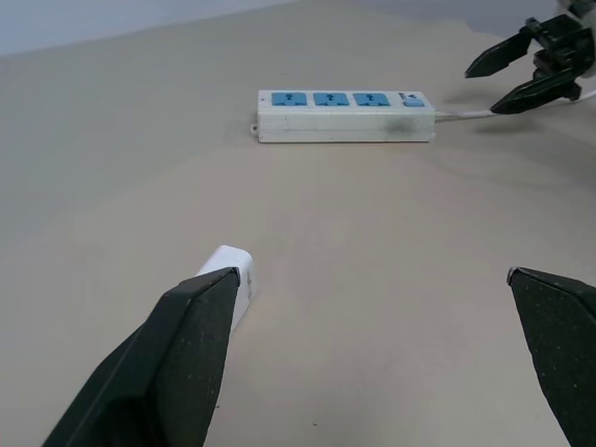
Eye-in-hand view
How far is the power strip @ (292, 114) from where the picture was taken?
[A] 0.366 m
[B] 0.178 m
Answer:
A
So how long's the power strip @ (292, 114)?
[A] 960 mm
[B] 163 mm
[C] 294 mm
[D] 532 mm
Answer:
B
